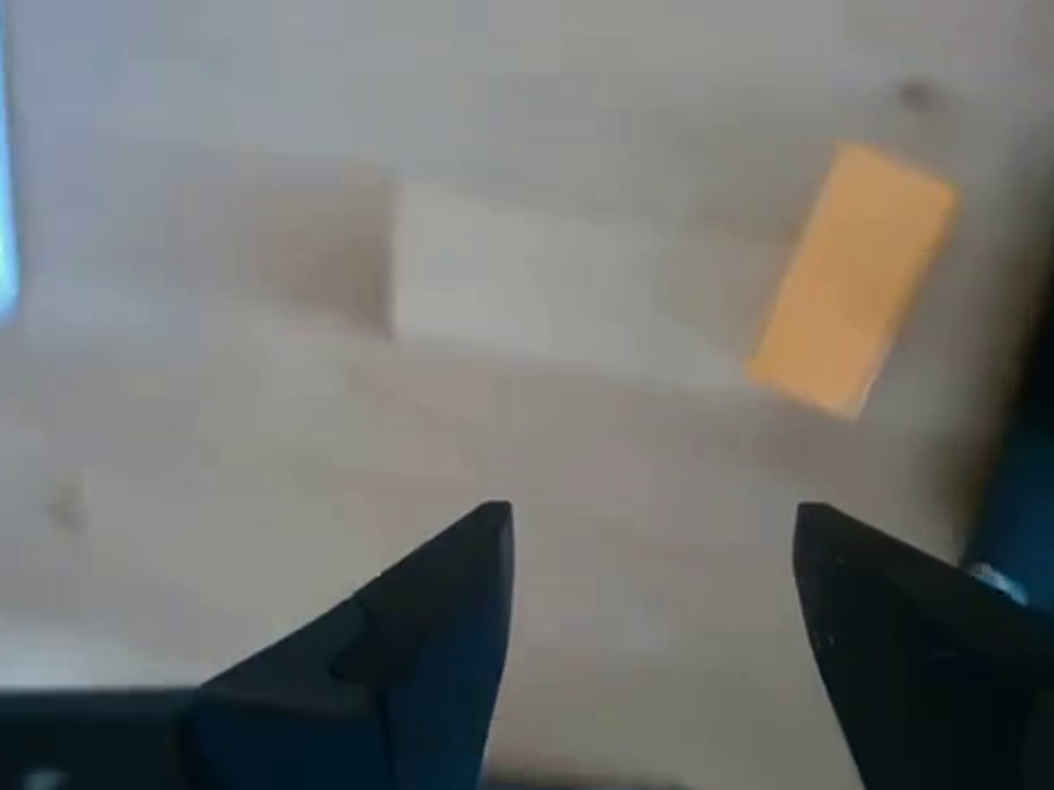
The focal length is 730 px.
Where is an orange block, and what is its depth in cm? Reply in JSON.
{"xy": [883, 210], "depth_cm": 18.0}
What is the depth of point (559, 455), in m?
0.226
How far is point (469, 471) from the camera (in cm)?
23.4
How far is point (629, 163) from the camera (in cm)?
19.5
